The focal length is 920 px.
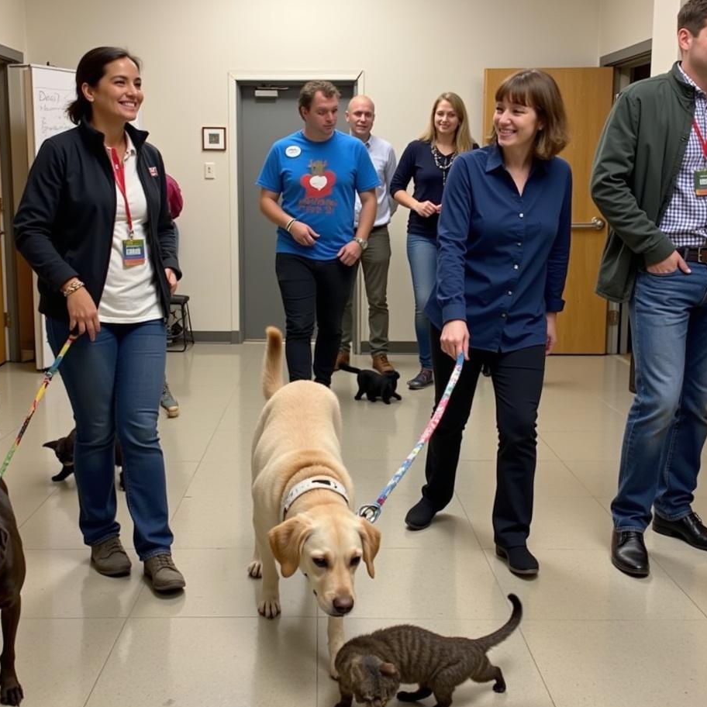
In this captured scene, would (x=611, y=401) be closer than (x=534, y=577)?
No

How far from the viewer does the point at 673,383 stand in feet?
9.42

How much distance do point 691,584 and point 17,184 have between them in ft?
17.2

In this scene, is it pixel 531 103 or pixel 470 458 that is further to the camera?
pixel 470 458

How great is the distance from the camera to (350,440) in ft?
14.7

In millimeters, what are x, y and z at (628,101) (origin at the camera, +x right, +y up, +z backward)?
(855, 783, -2863)

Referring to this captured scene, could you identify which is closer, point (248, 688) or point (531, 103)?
point (248, 688)

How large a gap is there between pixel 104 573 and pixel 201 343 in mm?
4502

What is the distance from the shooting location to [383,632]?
217 cm

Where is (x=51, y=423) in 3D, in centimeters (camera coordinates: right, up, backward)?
(-158, -37, -478)

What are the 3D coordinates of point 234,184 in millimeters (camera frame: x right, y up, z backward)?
(-922, 1306, -7080)

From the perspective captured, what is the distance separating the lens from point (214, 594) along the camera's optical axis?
9.07 ft

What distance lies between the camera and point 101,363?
2665mm

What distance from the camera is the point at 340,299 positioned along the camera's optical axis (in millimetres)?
4416

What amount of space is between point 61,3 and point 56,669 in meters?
5.78

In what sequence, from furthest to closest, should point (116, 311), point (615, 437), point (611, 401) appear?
1. point (611, 401)
2. point (615, 437)
3. point (116, 311)

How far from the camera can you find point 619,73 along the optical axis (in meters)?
6.75

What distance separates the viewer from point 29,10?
22.3ft

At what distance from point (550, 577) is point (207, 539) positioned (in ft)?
3.83

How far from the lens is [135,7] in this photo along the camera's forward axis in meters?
6.82

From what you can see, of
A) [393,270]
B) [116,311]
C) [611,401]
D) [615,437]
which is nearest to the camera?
[116,311]

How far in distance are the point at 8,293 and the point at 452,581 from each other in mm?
4810

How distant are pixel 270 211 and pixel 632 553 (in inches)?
90.5
